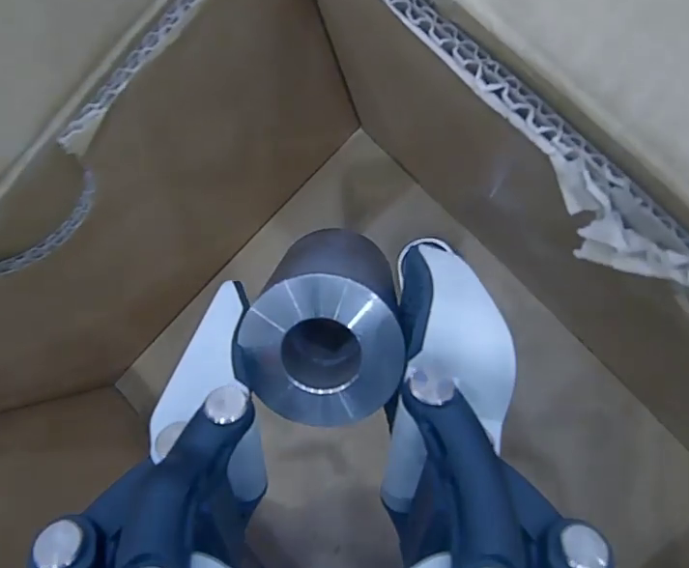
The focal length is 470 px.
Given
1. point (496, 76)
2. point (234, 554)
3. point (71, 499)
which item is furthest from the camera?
point (71, 499)

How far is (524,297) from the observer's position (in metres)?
0.24

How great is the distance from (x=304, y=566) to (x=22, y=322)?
0.648ft

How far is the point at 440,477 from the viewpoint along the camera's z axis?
79mm

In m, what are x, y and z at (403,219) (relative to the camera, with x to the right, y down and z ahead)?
(0.031, -0.033, 0.254)

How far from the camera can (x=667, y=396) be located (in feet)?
0.61

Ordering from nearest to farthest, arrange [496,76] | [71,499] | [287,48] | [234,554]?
1. [234,554]
2. [496,76]
3. [287,48]
4. [71,499]

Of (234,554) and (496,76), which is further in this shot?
(496,76)

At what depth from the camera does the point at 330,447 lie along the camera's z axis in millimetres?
263

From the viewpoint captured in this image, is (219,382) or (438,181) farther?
(438,181)

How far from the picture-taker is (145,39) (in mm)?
120

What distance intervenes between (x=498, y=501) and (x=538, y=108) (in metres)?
0.08

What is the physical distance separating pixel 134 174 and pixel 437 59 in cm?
10.7

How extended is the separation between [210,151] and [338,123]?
83 mm

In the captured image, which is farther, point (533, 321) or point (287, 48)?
point (533, 321)

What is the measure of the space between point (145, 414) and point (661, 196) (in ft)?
0.93

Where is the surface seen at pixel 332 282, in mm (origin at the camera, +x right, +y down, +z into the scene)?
(-3, 0, 99)

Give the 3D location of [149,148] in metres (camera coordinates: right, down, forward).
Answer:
(-0.065, -0.044, 0.152)

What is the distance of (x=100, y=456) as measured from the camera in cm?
24.1

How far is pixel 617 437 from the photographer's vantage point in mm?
235

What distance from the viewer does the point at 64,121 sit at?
0.12m

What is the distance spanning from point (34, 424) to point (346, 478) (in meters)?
0.16

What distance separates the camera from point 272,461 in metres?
0.27
